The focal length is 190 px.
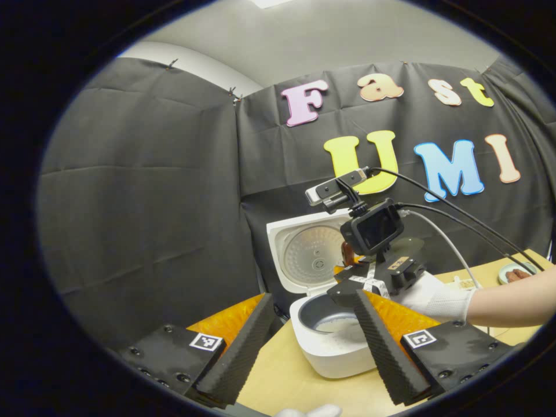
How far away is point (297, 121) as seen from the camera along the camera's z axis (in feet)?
3.13

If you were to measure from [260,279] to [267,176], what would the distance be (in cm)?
69.4

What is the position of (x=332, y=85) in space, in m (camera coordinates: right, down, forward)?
(0.279, -0.845, 0.845)

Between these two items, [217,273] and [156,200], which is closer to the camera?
[156,200]

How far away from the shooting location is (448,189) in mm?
600

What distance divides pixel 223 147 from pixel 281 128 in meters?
0.36

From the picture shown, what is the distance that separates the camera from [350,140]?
2.694 ft

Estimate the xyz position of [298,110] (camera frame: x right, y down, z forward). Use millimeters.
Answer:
(94, -651, 945)

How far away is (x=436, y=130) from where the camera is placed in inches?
23.77

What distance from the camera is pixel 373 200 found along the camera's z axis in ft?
2.59

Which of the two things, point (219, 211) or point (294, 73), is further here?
point (294, 73)

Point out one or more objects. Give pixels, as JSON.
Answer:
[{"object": "plate", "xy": [503, 275]}, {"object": "white rice cooker", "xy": [328, 347]}]

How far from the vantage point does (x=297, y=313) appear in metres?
0.46

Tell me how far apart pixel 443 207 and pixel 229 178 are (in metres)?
1.14

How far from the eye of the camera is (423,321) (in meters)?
0.07

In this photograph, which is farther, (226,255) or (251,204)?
(251,204)

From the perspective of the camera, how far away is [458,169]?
55.7 centimetres

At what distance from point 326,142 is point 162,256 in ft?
3.22
